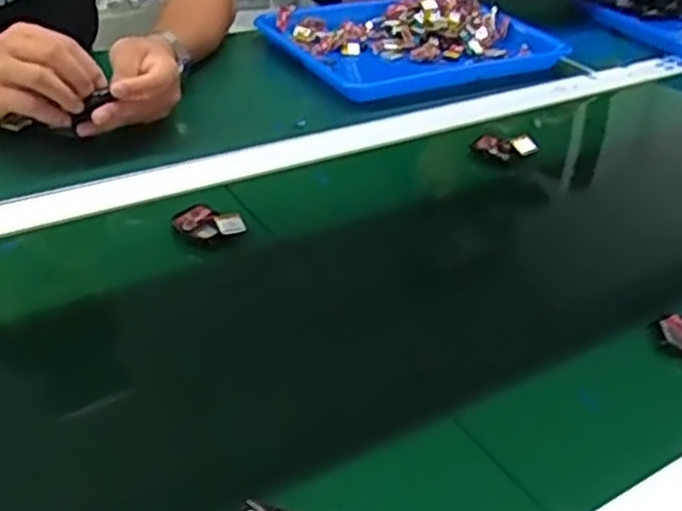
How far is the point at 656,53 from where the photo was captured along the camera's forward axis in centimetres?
103.0

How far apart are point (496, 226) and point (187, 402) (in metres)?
0.888

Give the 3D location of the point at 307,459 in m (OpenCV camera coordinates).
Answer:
(-0.039, 0.240, 0.912)

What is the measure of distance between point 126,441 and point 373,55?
54.2 cm

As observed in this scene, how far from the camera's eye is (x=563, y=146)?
85.85 inches

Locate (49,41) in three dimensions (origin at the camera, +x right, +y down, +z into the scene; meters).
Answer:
(-0.234, -0.172, 0.619)

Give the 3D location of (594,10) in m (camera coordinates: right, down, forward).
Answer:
(0.365, -0.353, 1.115)

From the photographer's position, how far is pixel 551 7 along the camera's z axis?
3.782 feet

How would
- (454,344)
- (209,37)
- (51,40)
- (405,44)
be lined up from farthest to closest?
(454,344), (405,44), (209,37), (51,40)

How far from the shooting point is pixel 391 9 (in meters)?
1.008

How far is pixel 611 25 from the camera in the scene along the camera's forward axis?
109.2 centimetres

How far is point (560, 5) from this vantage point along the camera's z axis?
3.761ft

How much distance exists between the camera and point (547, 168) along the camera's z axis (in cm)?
224.0

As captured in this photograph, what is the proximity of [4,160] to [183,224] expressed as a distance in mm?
197

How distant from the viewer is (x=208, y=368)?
915mm

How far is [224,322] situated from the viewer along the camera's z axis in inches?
36.03

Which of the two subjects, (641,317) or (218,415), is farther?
(641,317)

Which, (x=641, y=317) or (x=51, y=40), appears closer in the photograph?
(x=51, y=40)

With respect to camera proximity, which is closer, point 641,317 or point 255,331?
point 255,331

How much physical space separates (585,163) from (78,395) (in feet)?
5.582

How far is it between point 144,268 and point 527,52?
0.537m

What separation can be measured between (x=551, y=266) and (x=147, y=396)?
137.1cm

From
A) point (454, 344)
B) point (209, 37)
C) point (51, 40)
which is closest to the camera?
point (51, 40)
